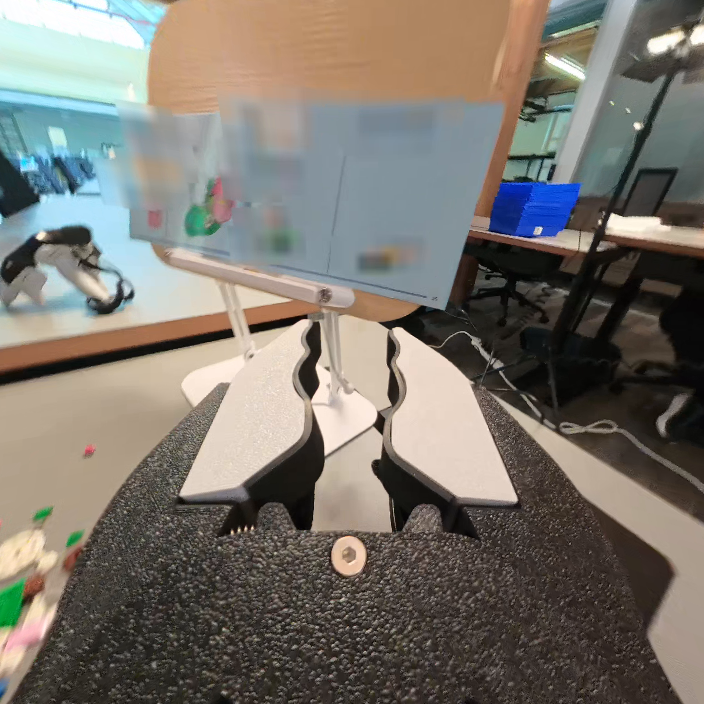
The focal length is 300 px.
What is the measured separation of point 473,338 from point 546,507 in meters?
2.095

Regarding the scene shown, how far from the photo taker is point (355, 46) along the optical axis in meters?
0.206

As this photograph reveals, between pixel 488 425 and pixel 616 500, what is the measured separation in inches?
12.07

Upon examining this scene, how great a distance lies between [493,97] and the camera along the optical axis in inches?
6.98

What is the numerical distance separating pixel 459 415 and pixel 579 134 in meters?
3.964

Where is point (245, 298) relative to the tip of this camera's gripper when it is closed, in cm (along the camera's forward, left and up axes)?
(39.2, 19.3, 8.7)

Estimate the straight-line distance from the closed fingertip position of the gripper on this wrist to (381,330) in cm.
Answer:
41.0

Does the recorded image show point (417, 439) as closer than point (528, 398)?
Yes

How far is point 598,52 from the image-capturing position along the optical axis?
253.9 centimetres

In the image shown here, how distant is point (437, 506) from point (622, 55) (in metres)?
4.187

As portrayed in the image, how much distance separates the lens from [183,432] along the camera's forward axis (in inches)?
2.95

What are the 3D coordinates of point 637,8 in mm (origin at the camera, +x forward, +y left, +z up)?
(2349, -2267, 2728)

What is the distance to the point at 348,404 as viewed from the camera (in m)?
0.364

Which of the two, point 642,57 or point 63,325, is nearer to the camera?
point 63,325

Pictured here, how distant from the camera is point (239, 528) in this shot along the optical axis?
0.205ft

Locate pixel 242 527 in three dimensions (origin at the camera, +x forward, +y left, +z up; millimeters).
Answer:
(64, 24, -38)

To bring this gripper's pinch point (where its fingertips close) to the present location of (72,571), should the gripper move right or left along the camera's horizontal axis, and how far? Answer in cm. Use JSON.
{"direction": "left", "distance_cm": 19.3}

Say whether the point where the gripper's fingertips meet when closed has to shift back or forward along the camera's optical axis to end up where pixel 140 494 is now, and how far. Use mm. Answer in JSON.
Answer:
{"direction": "back", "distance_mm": 82}

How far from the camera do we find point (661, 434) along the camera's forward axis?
1.336 metres

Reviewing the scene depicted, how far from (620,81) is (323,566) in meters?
4.159

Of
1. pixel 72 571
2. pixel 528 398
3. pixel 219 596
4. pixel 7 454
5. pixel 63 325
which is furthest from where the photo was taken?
pixel 528 398

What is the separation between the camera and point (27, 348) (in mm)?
366

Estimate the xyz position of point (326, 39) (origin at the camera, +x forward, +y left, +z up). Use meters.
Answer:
(0.215, 0.019, 0.228)

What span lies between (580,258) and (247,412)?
1466 millimetres

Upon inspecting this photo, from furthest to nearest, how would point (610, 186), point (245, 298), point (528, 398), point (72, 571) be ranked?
point (610, 186) > point (528, 398) > point (245, 298) > point (72, 571)

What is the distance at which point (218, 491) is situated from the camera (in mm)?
62

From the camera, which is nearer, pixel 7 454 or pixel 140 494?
pixel 140 494
